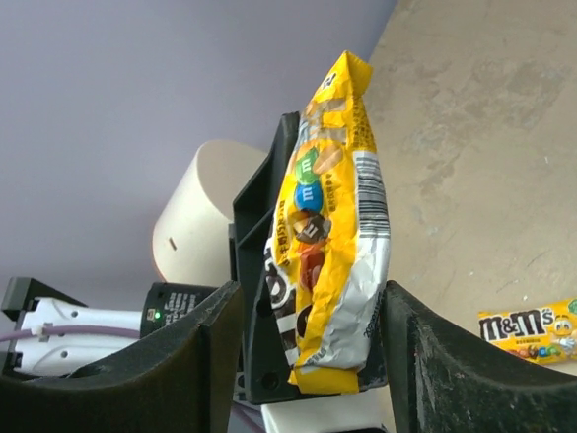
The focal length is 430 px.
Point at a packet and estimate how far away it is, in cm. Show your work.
Location: (326, 249)
Edge pixels: (273, 222), (388, 222)
Size in the image = 388 - 273 = 115 px
True size: about 4.0 cm
Distance = focal length * true size / size in the image = 430 * 4.0 / 115 = 15.0 cm
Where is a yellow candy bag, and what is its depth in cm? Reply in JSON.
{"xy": [549, 334], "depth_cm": 40.1}
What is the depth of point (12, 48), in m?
0.577
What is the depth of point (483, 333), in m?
0.455
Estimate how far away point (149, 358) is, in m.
0.081
